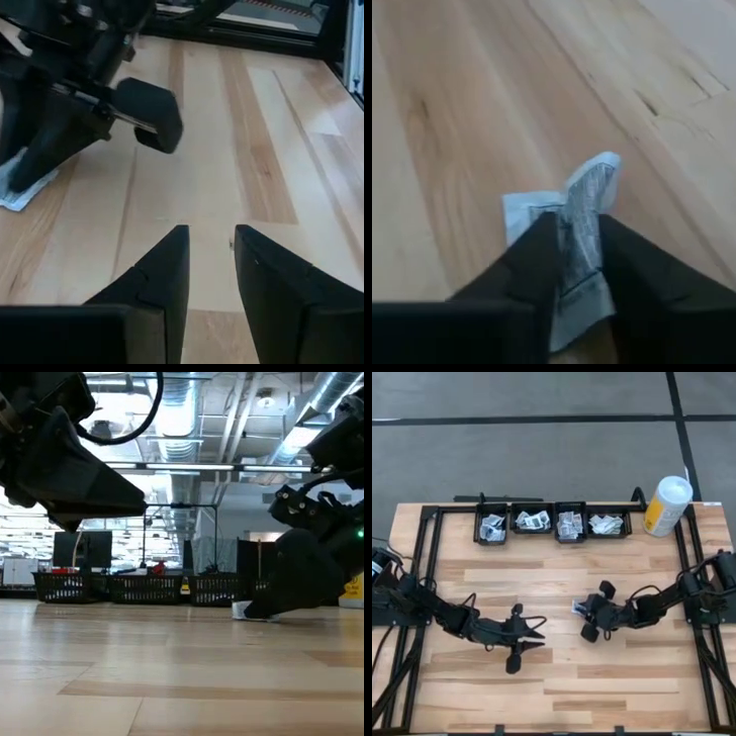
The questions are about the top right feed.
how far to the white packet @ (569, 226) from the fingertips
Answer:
0.5 in
